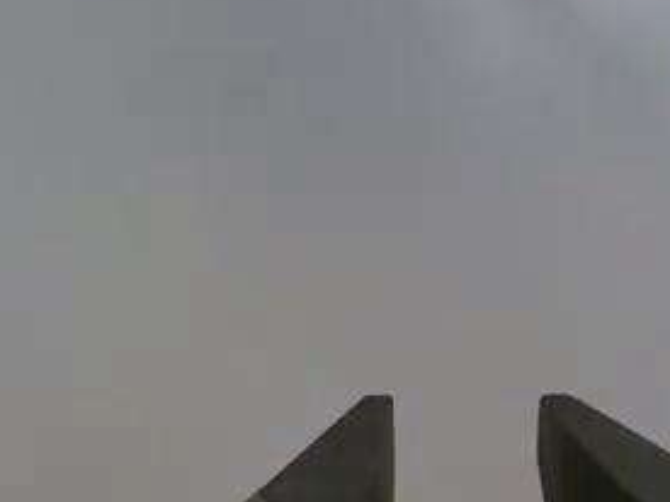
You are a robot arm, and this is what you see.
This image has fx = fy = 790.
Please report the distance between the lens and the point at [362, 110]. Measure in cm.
roughly 27.4 cm
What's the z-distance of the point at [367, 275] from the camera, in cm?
roughly 22.8 cm
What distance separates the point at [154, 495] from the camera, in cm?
roughly 18.5 cm
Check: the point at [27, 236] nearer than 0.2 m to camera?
nope
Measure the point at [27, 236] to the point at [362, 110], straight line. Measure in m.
roughly 0.115 m
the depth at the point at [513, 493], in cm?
roughly 18.2 cm
